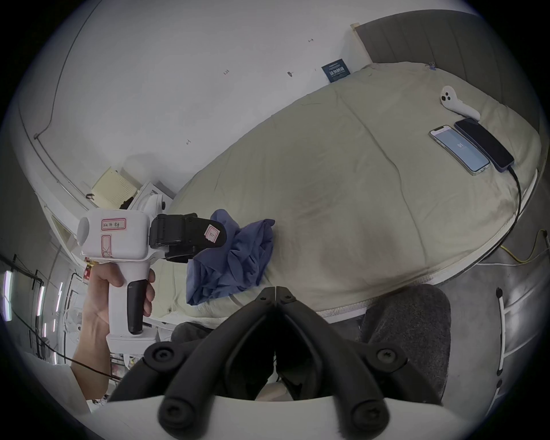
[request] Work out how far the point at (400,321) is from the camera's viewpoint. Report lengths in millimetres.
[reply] Roughly 120 mm from the viewpoint.
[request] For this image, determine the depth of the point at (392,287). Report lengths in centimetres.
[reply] It's 16.9 cm away.
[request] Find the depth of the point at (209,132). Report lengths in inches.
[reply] I'd estimate 45.6 in.
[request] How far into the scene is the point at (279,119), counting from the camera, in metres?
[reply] The point at (279,119) sits about 0.793 m away.
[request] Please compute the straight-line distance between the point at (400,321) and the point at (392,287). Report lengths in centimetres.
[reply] Roughly 5.7 cm in a straight line.
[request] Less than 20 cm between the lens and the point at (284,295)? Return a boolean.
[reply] True
